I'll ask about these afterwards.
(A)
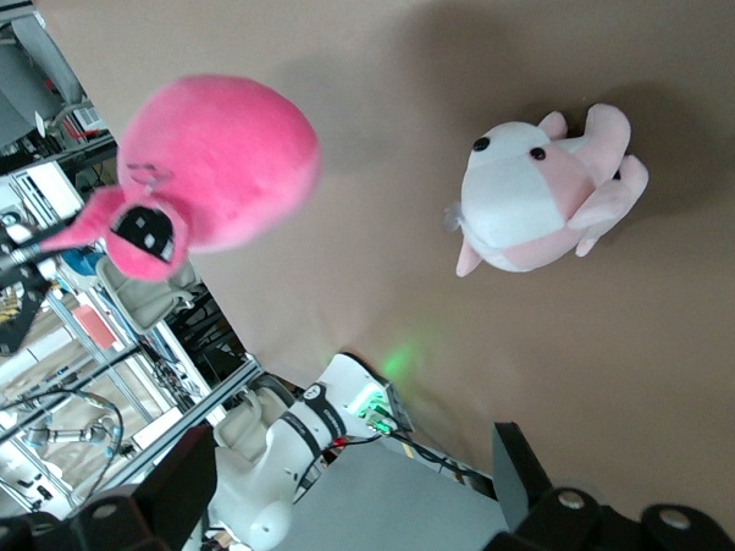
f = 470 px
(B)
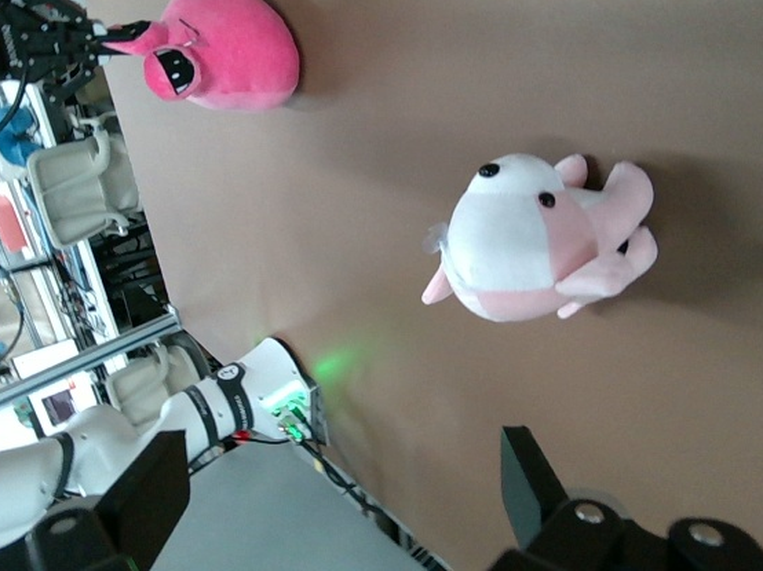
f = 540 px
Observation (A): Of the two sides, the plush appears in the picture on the right.
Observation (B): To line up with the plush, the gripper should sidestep right.
